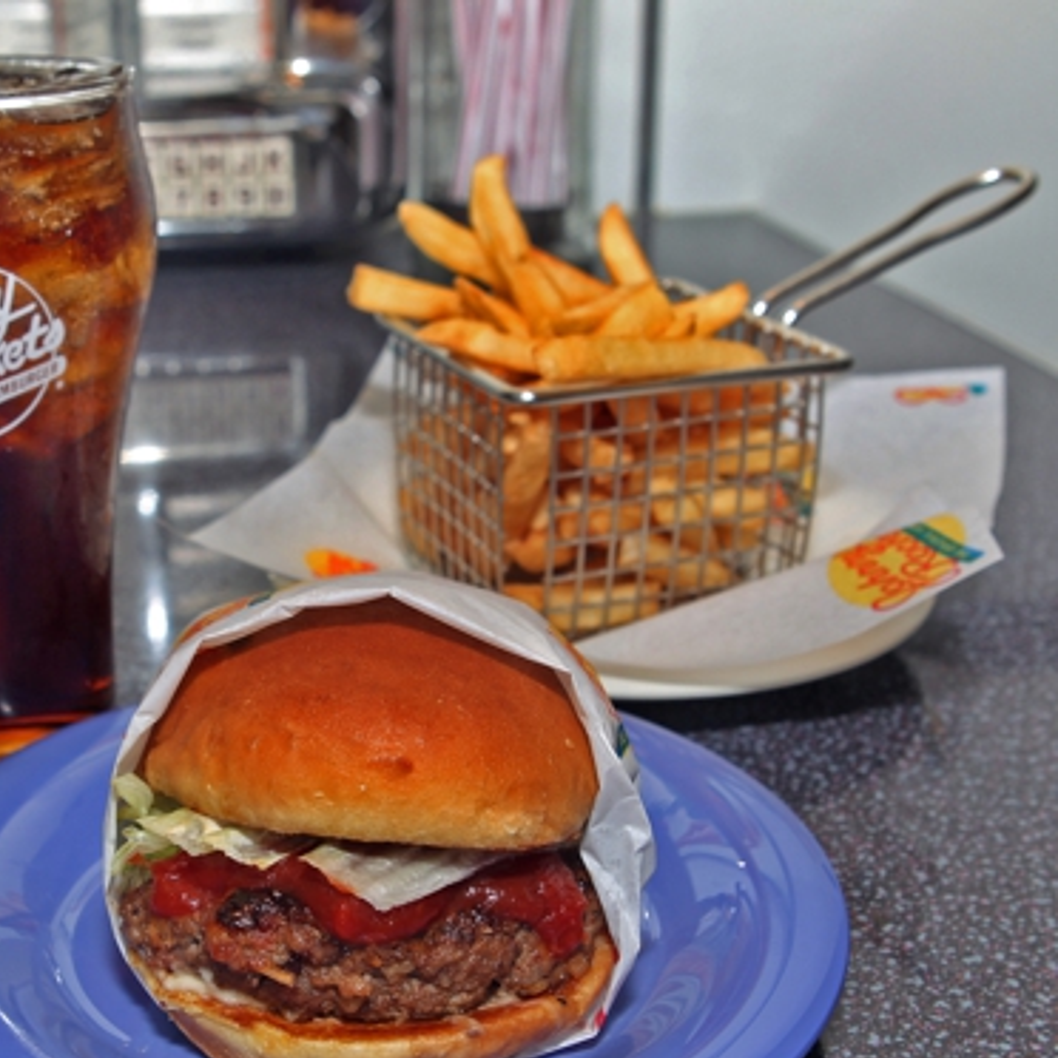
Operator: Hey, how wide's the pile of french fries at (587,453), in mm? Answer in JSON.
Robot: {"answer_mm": 126}
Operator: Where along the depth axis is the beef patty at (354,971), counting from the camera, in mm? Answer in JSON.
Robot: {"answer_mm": 542}
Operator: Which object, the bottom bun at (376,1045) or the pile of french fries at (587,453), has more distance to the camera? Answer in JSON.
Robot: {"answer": "pile of french fries"}
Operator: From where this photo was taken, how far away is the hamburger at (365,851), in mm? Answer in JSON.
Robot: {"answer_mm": 554}
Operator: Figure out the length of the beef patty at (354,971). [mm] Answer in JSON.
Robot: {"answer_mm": 101}
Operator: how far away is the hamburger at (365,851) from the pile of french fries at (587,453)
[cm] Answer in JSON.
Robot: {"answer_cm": 20}
